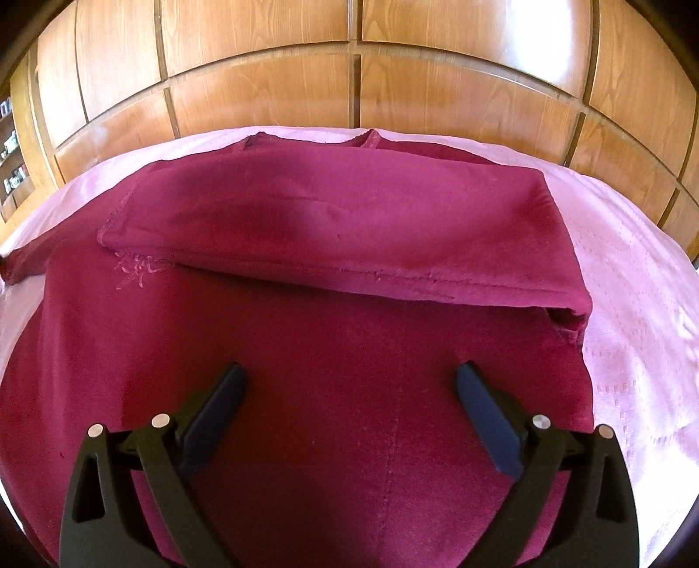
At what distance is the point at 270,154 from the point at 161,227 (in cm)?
9.2

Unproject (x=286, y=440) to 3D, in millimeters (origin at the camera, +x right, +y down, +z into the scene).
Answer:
(-24, 57, 90)

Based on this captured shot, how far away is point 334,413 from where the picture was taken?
98 mm

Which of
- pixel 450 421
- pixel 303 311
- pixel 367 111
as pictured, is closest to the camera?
pixel 450 421

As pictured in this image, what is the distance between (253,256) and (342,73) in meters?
0.364

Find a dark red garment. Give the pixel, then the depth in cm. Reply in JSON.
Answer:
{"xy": [341, 350], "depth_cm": 11.7}

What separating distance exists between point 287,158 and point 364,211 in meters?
0.068

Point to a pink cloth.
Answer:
(634, 280)

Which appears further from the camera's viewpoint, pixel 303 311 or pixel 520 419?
pixel 303 311

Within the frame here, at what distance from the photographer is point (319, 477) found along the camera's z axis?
0.262ft

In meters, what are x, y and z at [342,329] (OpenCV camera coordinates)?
(-0.004, 0.018, 0.124)

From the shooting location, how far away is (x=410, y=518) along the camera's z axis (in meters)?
0.068

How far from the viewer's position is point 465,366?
100 mm

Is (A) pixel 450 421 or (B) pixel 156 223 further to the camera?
(B) pixel 156 223

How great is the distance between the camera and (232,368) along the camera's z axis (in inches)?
3.85

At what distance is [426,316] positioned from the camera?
12.8 centimetres

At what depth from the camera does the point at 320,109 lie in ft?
1.173

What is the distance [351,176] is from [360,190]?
1.2cm

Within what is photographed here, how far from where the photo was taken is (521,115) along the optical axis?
0.957 ft
